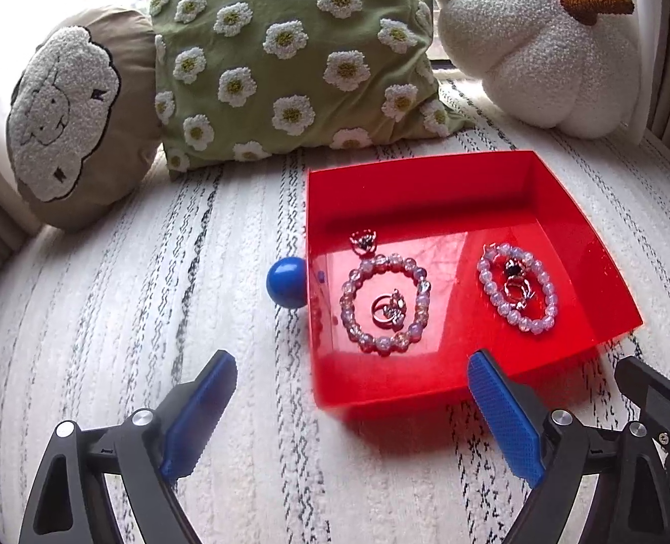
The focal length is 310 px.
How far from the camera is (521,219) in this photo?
0.244 m

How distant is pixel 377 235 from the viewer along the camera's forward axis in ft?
0.843

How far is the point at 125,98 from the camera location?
29.1 centimetres

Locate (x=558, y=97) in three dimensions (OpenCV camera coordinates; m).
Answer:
(0.268, -0.212, 0.259)

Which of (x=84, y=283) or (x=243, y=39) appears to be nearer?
(x=243, y=39)

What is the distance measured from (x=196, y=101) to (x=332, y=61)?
163 mm

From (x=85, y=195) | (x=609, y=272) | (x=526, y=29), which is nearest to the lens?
(x=609, y=272)

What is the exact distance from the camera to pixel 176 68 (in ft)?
0.899

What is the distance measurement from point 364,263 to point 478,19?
0.335 metres

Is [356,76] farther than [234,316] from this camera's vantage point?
Yes

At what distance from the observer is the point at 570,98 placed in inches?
9.95

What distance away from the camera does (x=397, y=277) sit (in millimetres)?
230

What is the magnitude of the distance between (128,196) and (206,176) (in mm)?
150

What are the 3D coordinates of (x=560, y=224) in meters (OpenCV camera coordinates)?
(0.185, -0.039, 0.205)

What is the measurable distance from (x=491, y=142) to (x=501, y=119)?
0.075 m

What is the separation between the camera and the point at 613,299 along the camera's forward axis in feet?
0.485

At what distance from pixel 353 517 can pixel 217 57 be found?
428 mm

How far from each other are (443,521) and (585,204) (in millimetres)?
319

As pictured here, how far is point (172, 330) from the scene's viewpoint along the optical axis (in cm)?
23.8

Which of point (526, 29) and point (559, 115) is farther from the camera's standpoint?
point (559, 115)

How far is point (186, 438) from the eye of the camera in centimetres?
7.1

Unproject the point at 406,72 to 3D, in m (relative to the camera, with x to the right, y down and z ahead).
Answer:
(0.074, -0.213, 0.276)

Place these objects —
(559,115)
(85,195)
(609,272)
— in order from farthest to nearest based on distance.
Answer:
(85,195) > (559,115) > (609,272)
